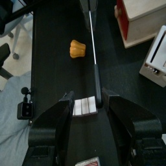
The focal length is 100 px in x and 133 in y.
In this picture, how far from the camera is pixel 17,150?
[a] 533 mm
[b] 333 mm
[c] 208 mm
a
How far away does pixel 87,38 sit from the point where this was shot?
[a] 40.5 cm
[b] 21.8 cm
a
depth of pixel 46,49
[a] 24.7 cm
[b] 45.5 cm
b
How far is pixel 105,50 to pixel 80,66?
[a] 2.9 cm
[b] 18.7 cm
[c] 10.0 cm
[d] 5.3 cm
c
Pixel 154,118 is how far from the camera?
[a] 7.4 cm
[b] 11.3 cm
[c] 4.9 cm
a
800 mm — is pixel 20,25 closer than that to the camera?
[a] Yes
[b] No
b
